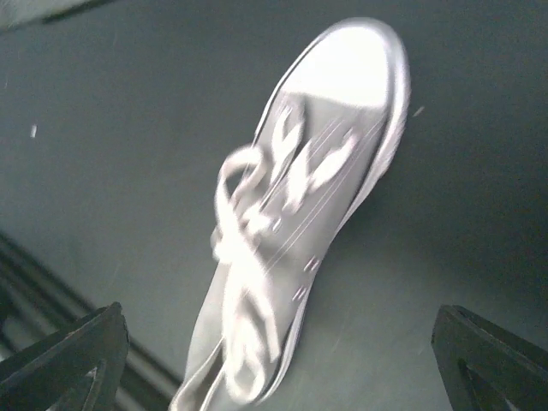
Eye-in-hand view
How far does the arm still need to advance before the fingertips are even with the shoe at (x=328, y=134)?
Roughly 12 cm.

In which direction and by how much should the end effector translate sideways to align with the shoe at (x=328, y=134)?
My estimate is 3 cm to the right.

